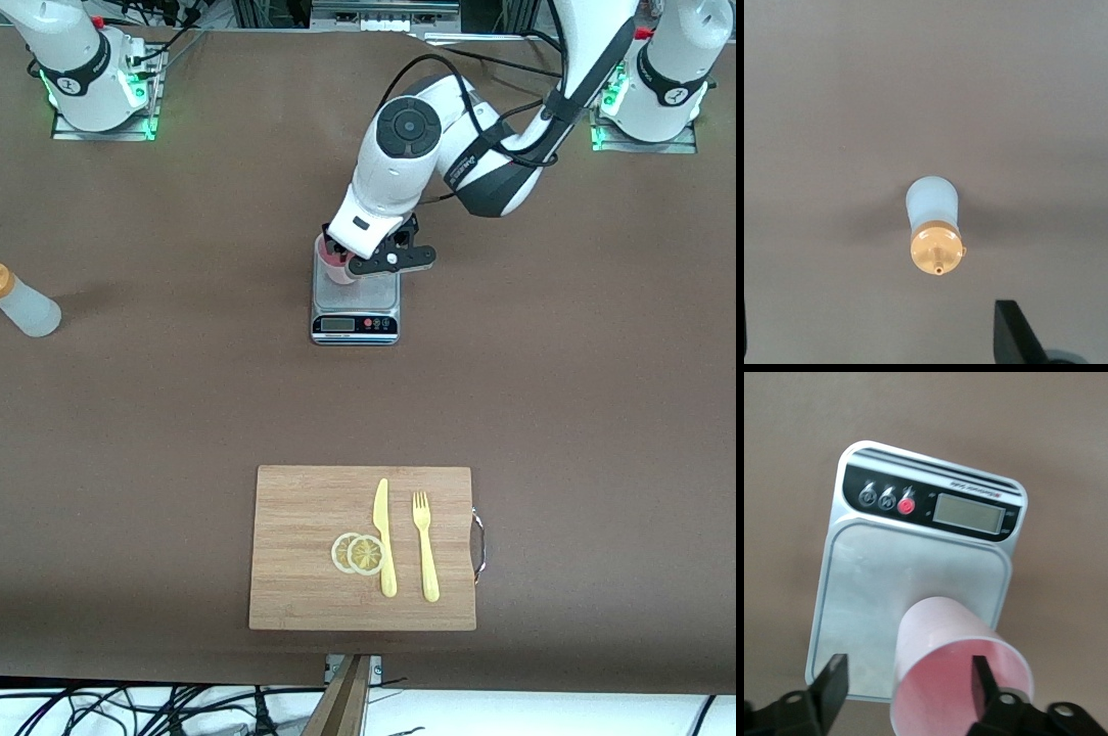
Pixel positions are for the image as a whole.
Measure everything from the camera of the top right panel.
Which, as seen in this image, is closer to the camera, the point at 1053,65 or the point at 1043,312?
the point at 1053,65

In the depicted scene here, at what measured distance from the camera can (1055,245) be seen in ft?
2.018

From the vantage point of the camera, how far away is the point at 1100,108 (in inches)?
21.97

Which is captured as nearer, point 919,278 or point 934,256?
point 934,256

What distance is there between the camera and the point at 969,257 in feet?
2.025

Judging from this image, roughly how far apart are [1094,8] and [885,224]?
388mm

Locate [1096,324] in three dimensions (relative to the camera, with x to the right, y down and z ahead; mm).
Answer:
(251, 209, 655)

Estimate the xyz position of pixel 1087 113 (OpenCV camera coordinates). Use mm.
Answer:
(210, -90, 559)

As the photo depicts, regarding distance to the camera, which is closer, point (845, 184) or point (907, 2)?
point (907, 2)

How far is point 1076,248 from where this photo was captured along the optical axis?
0.617m

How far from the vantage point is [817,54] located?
52.7 centimetres

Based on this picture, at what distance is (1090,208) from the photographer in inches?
23.60

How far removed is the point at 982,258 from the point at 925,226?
201 mm

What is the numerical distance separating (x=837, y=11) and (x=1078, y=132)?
34.8cm

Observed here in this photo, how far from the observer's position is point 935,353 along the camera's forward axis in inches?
26.23

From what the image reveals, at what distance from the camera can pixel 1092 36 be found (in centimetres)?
53.0

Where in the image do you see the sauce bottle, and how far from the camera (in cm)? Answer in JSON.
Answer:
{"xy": [934, 219], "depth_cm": 45.5}

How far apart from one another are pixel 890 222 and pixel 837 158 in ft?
0.379
